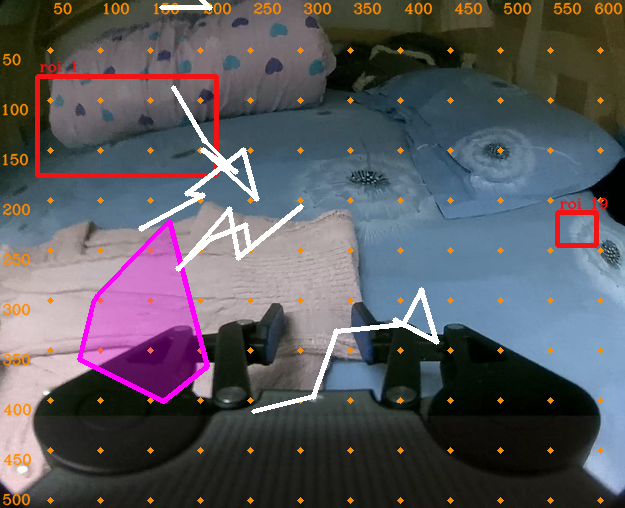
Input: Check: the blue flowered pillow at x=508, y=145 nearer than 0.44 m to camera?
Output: yes
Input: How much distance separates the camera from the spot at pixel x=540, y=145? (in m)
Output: approx. 0.297 m
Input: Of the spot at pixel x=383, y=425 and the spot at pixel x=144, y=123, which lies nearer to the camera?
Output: the spot at pixel x=383, y=425
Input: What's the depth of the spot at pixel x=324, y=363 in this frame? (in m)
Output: approx. 0.154 m
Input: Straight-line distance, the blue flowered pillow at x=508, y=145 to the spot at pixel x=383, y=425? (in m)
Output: approx. 0.389 m
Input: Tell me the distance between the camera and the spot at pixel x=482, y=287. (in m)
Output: approx. 0.197 m
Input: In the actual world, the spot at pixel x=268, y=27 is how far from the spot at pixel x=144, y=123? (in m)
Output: approx. 0.416 m
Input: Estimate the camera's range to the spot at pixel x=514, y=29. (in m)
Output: approx. 0.492 m
